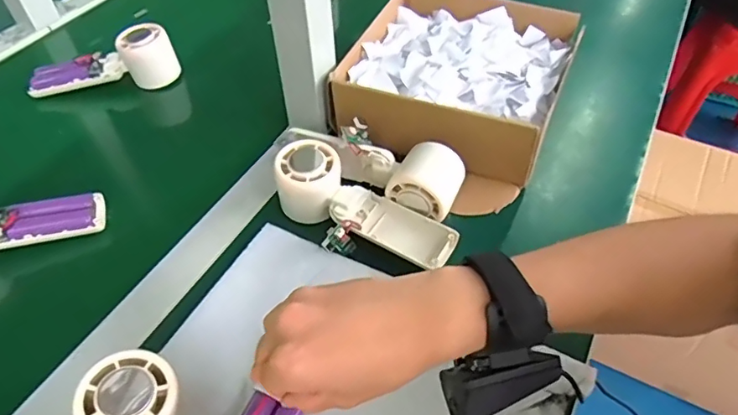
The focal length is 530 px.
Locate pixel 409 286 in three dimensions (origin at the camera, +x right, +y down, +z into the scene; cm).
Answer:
(2.3, 4.3, 29.1)

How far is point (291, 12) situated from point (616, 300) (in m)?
0.334

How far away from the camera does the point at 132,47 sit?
58.0cm

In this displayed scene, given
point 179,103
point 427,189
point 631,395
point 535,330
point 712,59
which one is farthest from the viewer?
point 712,59

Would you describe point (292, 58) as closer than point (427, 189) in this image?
No

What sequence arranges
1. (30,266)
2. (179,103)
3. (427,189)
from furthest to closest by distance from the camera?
(179,103) → (30,266) → (427,189)

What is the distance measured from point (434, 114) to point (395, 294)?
0.228 m

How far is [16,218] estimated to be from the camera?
0.454m

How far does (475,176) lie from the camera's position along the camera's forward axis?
49.7 cm

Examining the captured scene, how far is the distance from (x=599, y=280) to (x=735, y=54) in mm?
1242

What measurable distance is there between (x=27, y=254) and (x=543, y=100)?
1.605 feet

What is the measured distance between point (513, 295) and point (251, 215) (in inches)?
11.18

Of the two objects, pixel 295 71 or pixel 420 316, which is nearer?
pixel 420 316

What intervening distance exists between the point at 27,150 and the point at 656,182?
120.6 centimetres

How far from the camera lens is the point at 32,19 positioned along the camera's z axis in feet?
2.229

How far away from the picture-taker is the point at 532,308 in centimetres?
28.1

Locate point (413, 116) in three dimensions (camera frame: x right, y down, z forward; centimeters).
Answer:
(4.1, -8.3, 47.7)

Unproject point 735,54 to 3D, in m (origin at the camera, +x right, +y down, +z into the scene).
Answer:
(0.865, -0.361, 1.232)

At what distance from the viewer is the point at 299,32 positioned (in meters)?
0.456

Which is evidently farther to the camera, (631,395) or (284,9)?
(631,395)

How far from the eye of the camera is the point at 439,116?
467 millimetres

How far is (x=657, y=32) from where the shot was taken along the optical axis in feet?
3.632

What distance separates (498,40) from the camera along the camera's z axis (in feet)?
1.815
